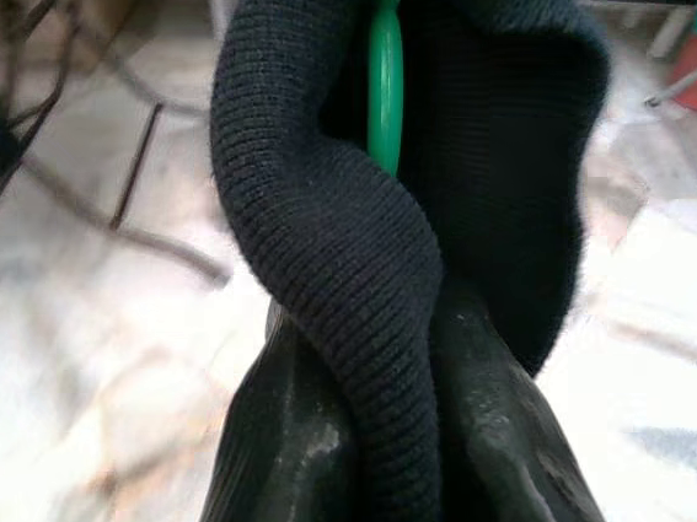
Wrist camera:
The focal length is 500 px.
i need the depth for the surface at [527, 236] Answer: 8.7 cm.
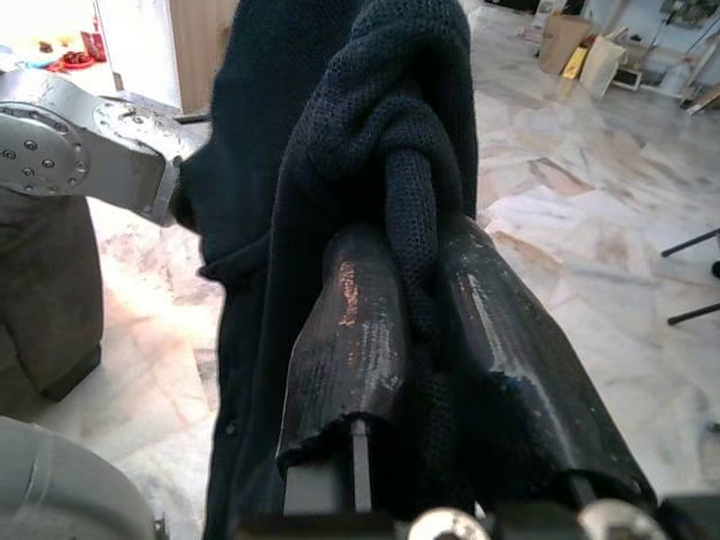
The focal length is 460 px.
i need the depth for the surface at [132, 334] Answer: 105.5 cm.
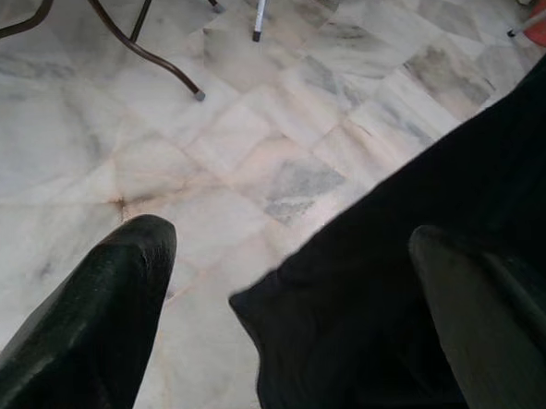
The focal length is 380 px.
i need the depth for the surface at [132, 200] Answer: 81.8 cm.
